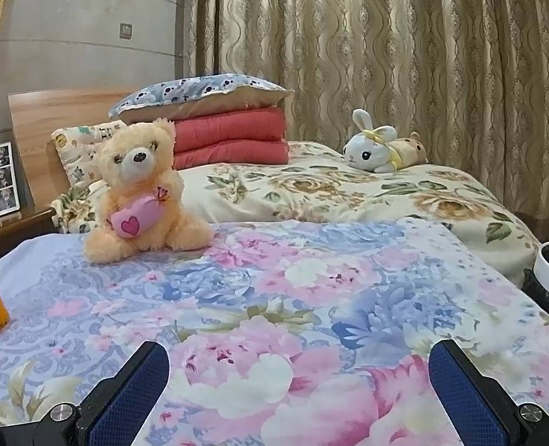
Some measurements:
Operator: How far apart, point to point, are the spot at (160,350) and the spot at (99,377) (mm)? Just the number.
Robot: 183
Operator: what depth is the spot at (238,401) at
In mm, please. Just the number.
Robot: 209
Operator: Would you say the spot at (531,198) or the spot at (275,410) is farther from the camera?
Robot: spot at (531,198)
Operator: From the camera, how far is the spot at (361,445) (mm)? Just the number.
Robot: 165
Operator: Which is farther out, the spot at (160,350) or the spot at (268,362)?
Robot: spot at (268,362)
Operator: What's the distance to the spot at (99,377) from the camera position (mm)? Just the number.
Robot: 228
